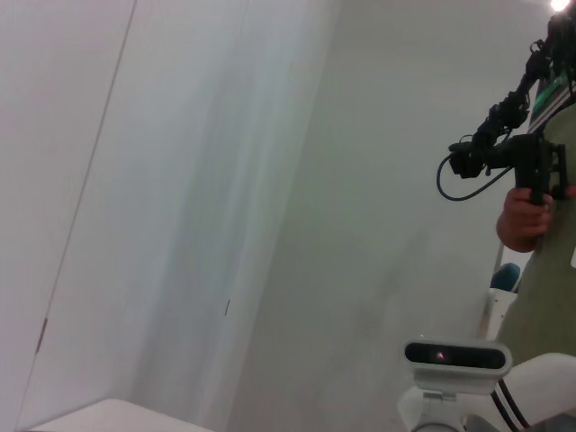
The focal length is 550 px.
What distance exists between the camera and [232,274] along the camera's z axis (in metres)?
1.36

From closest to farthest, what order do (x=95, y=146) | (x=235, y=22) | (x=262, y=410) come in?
(x=95, y=146)
(x=235, y=22)
(x=262, y=410)

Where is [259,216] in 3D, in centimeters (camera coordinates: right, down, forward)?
(-6.0, -0.5, 147.9)

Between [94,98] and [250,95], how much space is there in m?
0.56

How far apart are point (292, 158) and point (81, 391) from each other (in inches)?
41.03

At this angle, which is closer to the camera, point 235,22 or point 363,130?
point 235,22

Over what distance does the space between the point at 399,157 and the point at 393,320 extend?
521 millimetres

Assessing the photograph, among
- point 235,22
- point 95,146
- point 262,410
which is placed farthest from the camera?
point 262,410

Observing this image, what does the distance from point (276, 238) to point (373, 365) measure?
49.3cm

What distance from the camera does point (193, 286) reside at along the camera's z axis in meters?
1.11

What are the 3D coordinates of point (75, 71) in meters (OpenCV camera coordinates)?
(-0.224, -0.159, 0.599)

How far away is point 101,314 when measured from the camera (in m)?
0.79

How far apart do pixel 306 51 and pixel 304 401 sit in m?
1.04

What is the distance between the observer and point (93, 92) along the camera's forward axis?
25.20 inches

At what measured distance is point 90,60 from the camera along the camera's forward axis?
24.46 inches

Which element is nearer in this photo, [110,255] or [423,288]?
[110,255]

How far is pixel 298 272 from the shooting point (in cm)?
174.7

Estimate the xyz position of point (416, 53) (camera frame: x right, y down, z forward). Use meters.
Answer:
(0.437, -0.538, 1.797)

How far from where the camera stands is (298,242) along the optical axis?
5.771 feet

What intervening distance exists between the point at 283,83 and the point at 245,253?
448 mm

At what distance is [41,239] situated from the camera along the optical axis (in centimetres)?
61.8

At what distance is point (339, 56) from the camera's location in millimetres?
1817

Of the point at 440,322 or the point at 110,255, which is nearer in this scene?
the point at 110,255
